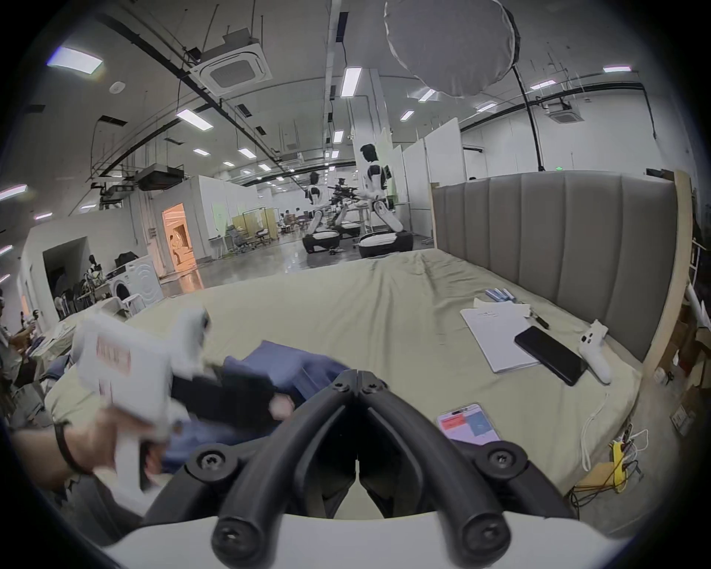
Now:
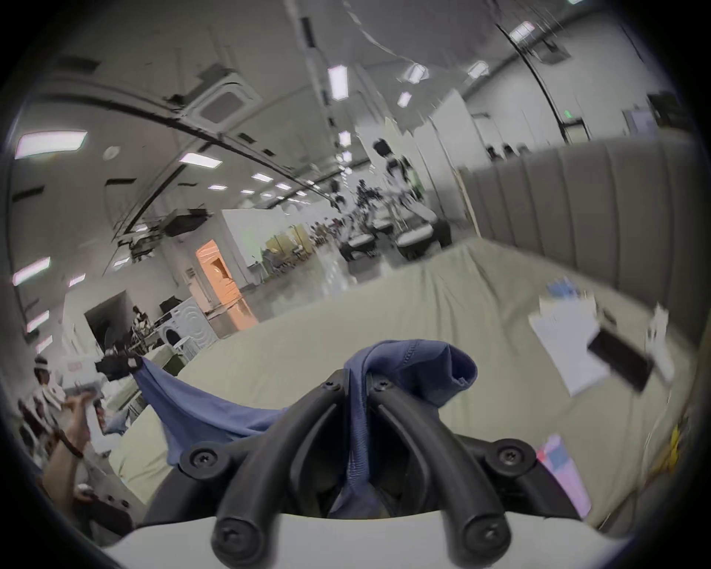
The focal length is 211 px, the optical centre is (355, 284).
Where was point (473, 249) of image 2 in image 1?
[426, 256]
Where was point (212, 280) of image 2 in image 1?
[172, 245]
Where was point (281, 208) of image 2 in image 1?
[257, 188]
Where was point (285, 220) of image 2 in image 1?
[257, 201]
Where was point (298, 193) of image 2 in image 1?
[276, 178]
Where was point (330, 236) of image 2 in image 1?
[297, 227]
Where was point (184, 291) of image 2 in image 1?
[142, 249]
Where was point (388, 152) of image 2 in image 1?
[374, 159]
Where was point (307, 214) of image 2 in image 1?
[280, 201]
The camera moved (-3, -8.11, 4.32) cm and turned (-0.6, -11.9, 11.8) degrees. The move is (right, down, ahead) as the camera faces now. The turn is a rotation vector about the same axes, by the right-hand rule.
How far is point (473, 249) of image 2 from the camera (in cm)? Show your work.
In image 1: (426, 256)
Lens distortion: too large to triangulate
Depth: about 87.3 cm
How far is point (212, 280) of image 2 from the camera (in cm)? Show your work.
In image 1: (172, 245)
Lens distortion: too large to triangulate
Depth: about 694.9 cm
